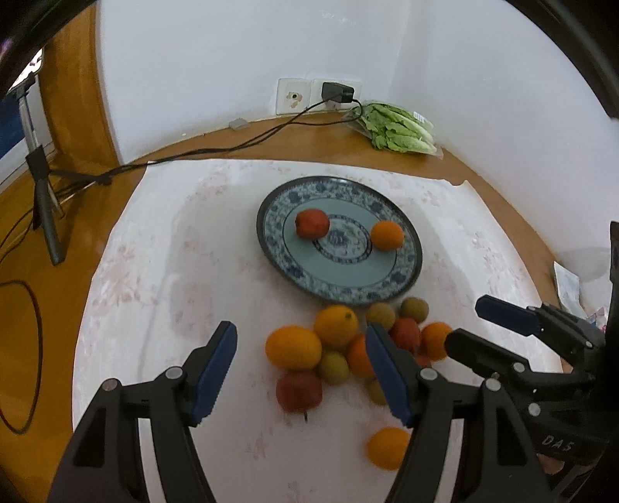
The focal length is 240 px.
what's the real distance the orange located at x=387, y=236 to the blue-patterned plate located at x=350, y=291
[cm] 7.0 cm.
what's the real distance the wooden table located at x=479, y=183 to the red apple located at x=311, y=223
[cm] 53.1 cm.
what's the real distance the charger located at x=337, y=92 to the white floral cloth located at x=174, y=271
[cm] 47.9 cm.
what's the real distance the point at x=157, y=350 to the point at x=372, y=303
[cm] 17.8 cm.
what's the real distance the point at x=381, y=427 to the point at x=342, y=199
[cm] 24.5 cm.
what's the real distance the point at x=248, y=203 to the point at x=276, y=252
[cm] 8.5 cm.
